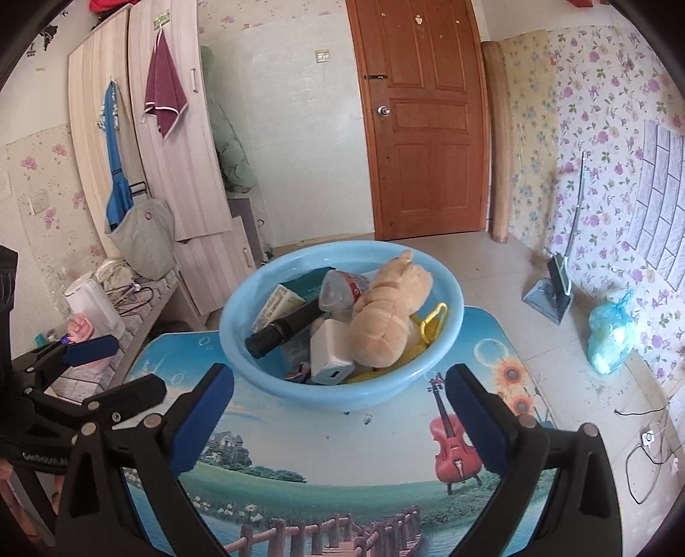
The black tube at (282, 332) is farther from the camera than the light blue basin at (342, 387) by 8 cm.
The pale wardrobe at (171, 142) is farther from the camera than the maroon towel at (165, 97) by 15 cm.
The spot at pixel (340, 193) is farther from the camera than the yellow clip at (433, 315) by 139 cm.
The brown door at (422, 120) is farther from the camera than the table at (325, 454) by 113 cm.
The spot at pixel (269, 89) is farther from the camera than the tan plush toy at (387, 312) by 99 cm.
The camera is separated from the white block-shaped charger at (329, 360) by 20 cm.
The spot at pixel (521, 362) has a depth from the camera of 26 cm.
